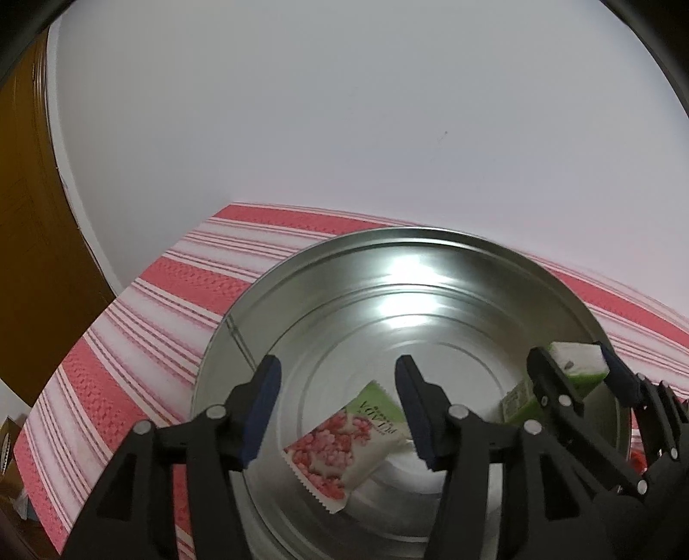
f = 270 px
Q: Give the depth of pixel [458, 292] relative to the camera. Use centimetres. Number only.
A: 21.3
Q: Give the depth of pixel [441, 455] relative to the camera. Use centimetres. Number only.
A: 5.9
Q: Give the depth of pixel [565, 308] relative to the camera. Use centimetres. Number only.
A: 16.2
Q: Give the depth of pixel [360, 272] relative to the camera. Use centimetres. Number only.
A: 21.1
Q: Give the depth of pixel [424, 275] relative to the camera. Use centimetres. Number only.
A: 21.7
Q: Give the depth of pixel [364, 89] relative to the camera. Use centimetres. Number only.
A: 26.3
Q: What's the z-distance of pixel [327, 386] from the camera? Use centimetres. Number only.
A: 17.8
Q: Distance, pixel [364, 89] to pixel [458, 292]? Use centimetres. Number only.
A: 27.1
